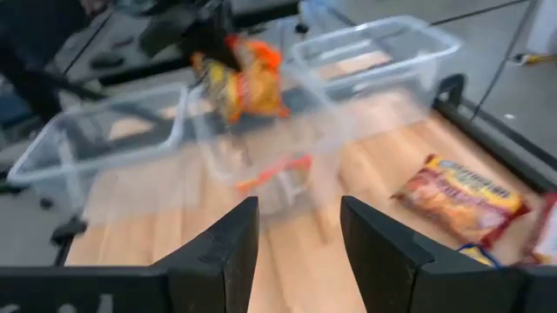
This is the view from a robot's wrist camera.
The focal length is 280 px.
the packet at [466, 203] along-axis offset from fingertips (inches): 9
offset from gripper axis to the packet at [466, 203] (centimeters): 24 right / 13 down
